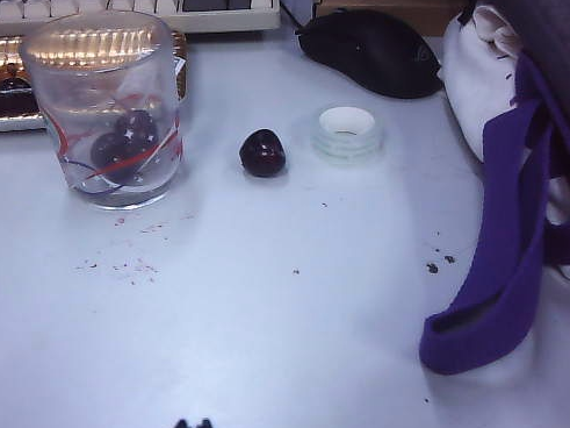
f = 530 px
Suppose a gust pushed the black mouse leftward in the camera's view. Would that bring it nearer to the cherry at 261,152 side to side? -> yes
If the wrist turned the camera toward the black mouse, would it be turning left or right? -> right
